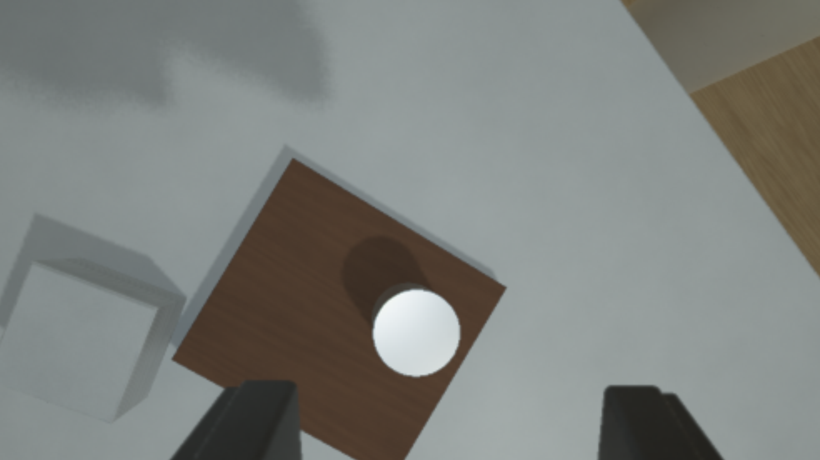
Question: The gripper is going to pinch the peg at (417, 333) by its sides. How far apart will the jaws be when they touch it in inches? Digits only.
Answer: 1.3

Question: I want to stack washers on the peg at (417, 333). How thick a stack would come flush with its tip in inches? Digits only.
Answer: 2.1

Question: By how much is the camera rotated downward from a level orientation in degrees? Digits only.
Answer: 86

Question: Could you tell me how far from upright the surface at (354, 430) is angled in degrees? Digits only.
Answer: 90

